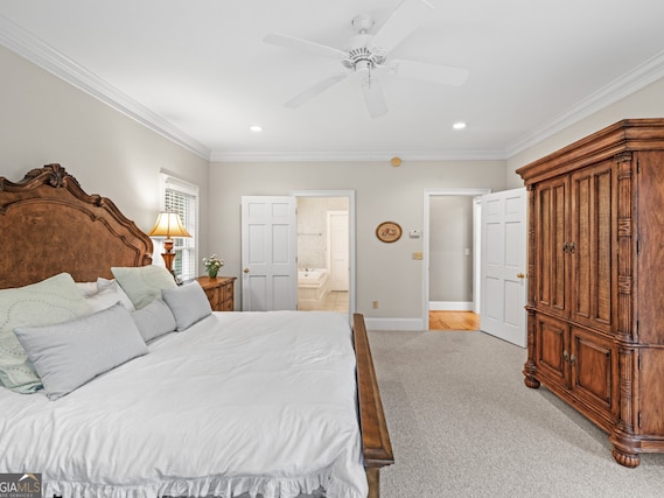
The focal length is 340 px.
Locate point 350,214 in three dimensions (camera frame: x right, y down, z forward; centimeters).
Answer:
(28, -52, 509)

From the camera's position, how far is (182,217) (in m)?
4.50

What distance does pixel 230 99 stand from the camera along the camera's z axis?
325 centimetres

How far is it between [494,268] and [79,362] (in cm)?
456

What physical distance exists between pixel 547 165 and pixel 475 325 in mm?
3232

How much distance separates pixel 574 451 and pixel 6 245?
368 cm

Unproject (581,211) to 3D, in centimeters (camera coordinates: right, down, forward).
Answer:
(180, -27, 243)

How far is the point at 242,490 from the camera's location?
47.0 inches

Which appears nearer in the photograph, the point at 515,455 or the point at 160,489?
the point at 160,489

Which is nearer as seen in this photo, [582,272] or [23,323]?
[23,323]

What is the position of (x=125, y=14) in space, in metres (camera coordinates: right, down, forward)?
(-1.21, -1.37, 2.04)

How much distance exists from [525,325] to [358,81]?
11.2ft

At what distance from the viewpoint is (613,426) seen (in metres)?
2.08

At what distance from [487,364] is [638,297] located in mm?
1925

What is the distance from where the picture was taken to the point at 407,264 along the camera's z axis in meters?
5.08

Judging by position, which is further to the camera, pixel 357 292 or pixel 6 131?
pixel 357 292

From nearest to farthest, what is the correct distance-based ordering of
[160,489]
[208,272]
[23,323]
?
1. [160,489]
2. [23,323]
3. [208,272]

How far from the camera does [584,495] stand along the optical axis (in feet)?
5.78

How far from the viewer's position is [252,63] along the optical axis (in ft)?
8.52

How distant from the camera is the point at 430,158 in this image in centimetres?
501

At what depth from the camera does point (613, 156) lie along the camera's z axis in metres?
2.08

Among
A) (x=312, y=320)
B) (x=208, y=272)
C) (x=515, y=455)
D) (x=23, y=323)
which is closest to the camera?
(x=23, y=323)

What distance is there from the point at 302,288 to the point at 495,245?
12.1 feet
